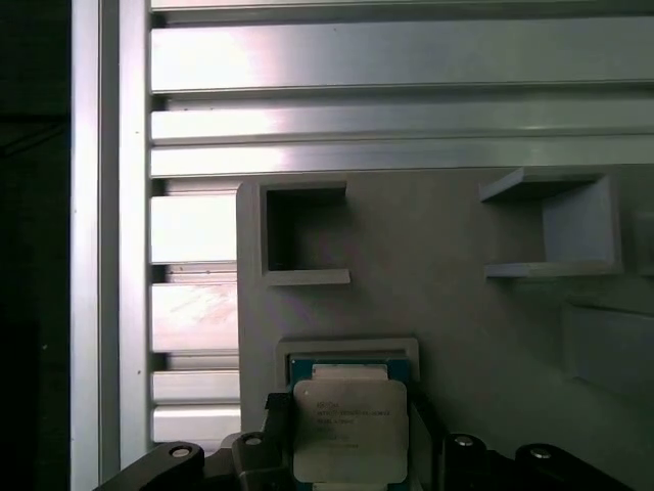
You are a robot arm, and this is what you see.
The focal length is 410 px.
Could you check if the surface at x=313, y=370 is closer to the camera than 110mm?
no
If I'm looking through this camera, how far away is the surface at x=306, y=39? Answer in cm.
18.9cm, roughly.
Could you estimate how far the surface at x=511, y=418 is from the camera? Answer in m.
About 0.174m from the camera.
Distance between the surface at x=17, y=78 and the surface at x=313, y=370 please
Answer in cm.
My estimate is 130.9cm.
